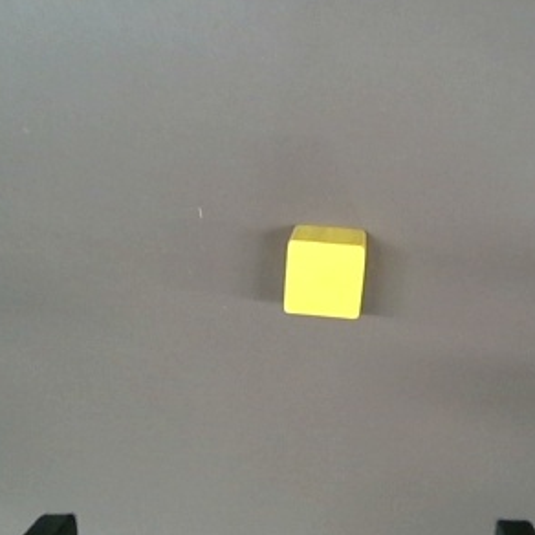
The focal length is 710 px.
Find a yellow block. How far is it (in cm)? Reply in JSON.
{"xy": [325, 257], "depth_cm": 44.8}
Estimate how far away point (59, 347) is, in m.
0.53
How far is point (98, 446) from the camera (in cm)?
55.5
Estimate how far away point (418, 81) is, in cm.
46.6
